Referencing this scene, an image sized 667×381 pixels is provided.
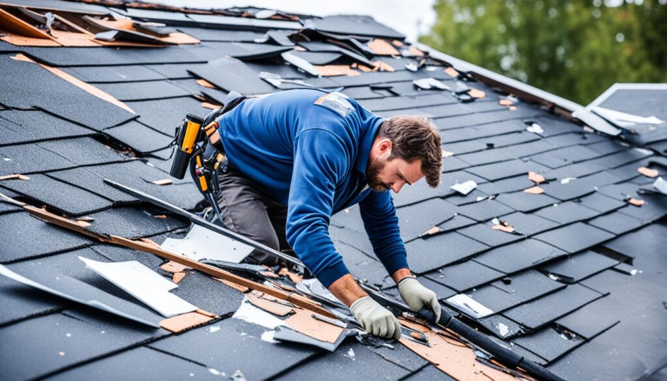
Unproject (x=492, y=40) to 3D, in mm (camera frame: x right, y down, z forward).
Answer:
(7101, -6680, 27438)

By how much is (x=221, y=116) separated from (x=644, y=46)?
25.2m

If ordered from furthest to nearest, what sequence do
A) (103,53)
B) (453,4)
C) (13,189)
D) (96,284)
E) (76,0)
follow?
(453,4)
(76,0)
(103,53)
(13,189)
(96,284)

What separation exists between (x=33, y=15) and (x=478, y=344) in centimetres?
359

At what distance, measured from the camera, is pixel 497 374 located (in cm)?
246

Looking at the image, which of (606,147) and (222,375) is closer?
(222,375)

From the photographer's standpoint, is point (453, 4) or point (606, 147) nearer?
point (606, 147)

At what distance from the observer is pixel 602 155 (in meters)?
5.68

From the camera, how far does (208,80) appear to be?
4520 millimetres

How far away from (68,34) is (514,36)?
27.0 m

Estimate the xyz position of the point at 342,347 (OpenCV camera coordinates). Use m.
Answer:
(0.03, 0.55, 2.14)

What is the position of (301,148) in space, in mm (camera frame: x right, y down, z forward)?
(-135, -178, 2631)

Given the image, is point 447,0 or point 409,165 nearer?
point 409,165

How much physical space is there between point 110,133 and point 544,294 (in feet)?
8.42

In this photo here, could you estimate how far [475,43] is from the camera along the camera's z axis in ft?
89.0

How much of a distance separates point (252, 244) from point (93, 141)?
109 centimetres

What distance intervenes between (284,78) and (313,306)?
113 inches

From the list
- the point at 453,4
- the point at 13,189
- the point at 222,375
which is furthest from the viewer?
the point at 453,4

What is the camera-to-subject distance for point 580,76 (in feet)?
85.6

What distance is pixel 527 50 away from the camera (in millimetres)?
28078

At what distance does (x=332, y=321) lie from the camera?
233 centimetres

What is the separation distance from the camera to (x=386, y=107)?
5.12 metres

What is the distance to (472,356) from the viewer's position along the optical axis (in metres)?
2.59
